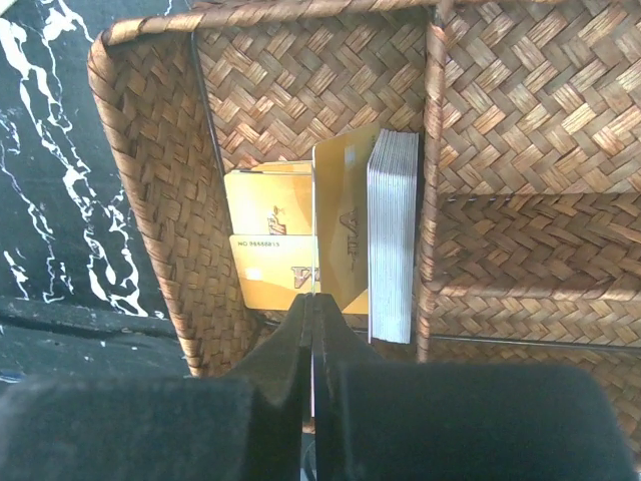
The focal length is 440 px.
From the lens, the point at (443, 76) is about 0.12 meters away.
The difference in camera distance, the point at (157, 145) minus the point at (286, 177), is -0.05 meters.
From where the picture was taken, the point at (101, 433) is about 0.03 meters away.
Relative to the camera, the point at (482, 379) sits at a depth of 0.03 meters.
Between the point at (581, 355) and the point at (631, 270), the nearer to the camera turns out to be the point at (631, 270).
